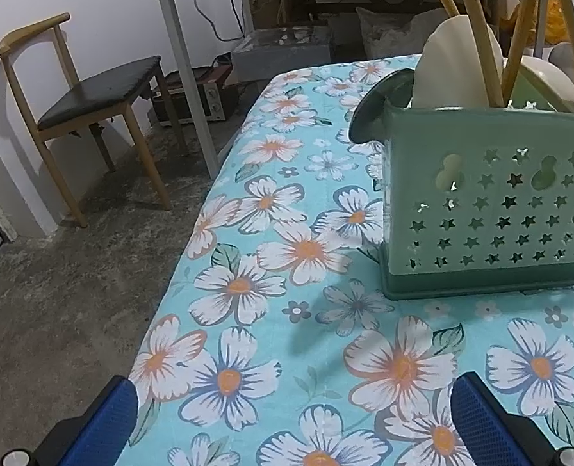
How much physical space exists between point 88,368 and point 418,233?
879 mm

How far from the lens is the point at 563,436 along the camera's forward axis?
16.1cm

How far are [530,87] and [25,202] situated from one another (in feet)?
4.611

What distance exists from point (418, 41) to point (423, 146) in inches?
49.18

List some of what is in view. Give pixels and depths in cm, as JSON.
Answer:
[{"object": "green utensil caddy", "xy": [511, 203], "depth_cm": 20.4}, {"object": "flowered quilt", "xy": [325, 376], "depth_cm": 22.2}, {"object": "wooden chair", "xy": [82, 101], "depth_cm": 102.1}]

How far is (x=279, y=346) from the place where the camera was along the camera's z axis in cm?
24.1

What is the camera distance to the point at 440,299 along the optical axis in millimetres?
250

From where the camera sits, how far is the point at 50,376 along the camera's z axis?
0.814 m

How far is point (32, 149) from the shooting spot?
1.123 meters

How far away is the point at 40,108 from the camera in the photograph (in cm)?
111.9

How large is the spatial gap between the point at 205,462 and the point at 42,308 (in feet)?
3.448

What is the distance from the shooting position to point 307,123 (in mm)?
454

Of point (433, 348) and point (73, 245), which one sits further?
point (73, 245)

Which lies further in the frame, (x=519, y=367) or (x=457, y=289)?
(x=457, y=289)

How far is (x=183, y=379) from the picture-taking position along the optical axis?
0.230 metres

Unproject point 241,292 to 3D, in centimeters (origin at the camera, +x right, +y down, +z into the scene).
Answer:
(-3.2, 4.2, 27.6)

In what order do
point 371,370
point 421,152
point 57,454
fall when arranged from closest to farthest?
point 57,454
point 421,152
point 371,370

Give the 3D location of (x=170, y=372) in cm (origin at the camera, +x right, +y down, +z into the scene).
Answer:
(-7.7, 8.9, 23.7)
